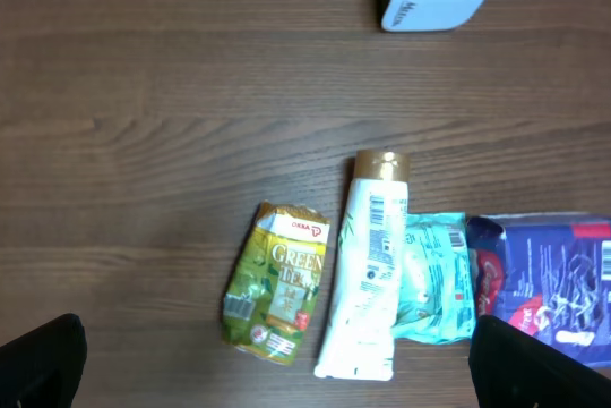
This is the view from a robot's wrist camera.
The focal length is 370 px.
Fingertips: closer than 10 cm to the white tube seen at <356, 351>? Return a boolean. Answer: False
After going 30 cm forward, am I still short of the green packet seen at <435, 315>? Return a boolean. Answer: False
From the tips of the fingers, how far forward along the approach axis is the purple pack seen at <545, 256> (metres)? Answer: 0.187 m
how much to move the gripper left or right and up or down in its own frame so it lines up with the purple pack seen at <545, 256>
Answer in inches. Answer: 9.1 in to the right; 4.0 in down
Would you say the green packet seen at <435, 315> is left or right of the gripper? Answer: Right
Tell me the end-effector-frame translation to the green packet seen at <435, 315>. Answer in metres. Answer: 0.144 m to the right; 0.156 m down; 0.176 m forward
